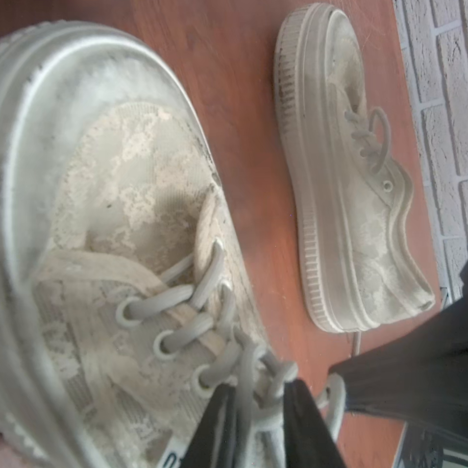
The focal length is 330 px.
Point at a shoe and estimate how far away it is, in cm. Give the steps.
Pixel: (367, 288)
Endpoints: (311, 4), (375, 326)
Size in pixels = sqrt((375 - 311)**2 + (326 - 4)**2) = 328 px
Physical size ~ 23.4 cm
Distance from the camera = focal length * physical size / size in pixels = 330 * 23.4 / 328 = 23.5 cm
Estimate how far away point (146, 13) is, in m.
0.174
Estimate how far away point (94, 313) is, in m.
0.095
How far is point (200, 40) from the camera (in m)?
0.203
